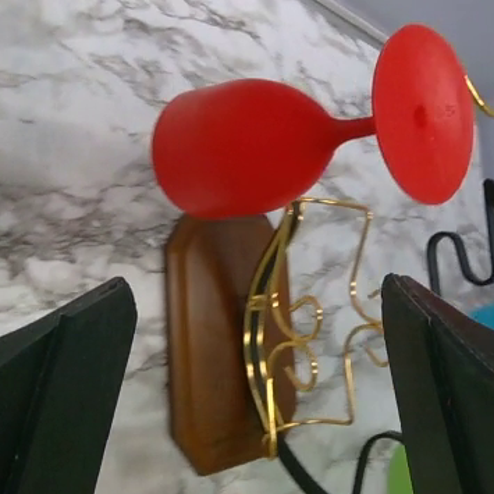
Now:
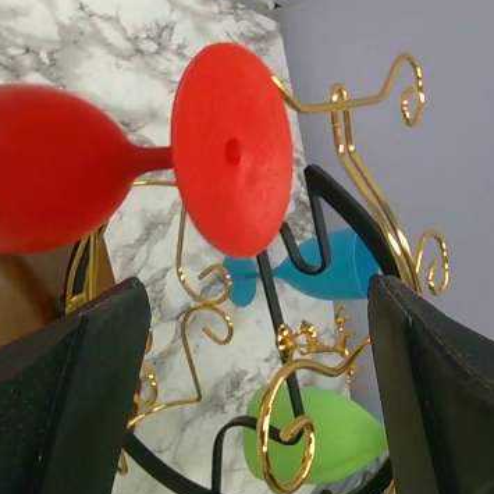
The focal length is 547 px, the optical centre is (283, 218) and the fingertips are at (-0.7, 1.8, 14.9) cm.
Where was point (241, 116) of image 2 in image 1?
[430, 89]
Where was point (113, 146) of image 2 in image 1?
[320, 122]
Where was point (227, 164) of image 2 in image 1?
[415, 127]
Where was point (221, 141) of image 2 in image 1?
[412, 106]
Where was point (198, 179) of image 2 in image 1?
[392, 135]
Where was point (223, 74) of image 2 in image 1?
[417, 51]
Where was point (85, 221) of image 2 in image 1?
[293, 185]
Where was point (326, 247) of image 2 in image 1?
out of view
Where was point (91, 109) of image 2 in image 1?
[303, 96]
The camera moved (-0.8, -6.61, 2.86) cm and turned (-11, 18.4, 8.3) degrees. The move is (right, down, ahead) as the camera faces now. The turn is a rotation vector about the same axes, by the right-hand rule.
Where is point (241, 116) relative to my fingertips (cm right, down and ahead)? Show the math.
Same point in image 1: (430, 89)
Lens distortion: small
Without the rotation = (430, 89) rotated by (11, -18.4, -8.3) degrees = (226, -32)
Shift in y = -32 - 116 = -148 px
Pixels from centre = -32 - 218 = -250 px
Depth = (focal length × move down - pixels from centre × move ahead) / shift = (547 × (-6.61) - (-250) × 2.86) / (-148) = (-3615.67 - (-715)) / (-148) = -2900.67 / (-148) = 19.6 cm
Right of the camera = (x - centre x) × depth / focal length = (241 - 283) × 19.6 / 547 = -1.5 cm
Down from the camera = (y - centre y) × depth / focal length = (116 - 218) × 19.6 / 547 = -3.7 cm
Offset = (right, down, depth) - fingertips = (-1.5, -3.7, 19.6) - (-0.7, 1.8, 14.9) = (-0.8, -5.5, 4.7) cm
Between the fingers? no
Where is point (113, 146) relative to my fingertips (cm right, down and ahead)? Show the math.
Same point in image 1: (320, 122)
Lens distortion: small
Without the rotation = (320, 122) rotated by (11, -18.4, -8.3) degrees = (114, 11)
Shift in y = 11 - 146 = -135 px
Pixels from centre = 11 - 218 = -207 px
Depth = (focal length × move down - pixels from centre × move ahead) / shift = (547 × (-6.61) - (-207) × 2.86) / (-135) = (-3615.67 - (-592.02)) / (-135) = -3023.65 / (-135) = 22.4 cm
Right of the camera = (x - centre x) × depth / focal length = (113 - 283) × 22.4 / 547 = -7.0 cm
Down from the camera = (y - centre y) × depth / focal length = (146 - 218) × 22.4 / 547 = -2.9 cm
Offset = (right, down, depth) - fingertips = (-7.0, -2.9, 22.4) - (-0.7, 1.8, 14.9) = (-6.3, -4.7, 7.5) cm
Between the fingers? no
